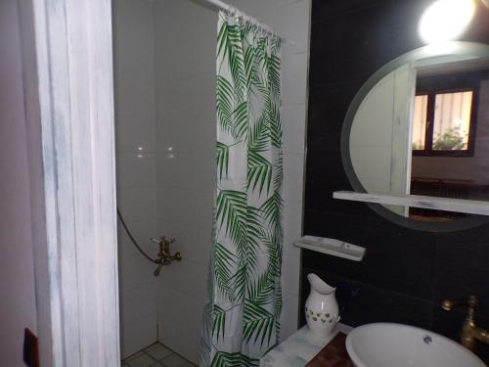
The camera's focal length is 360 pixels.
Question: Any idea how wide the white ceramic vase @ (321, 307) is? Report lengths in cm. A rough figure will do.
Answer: ~11 cm.

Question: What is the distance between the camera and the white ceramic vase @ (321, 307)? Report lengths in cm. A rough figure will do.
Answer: ~122 cm.

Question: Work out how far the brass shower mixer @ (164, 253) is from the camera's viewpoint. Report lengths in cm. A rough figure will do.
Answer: ~187 cm.

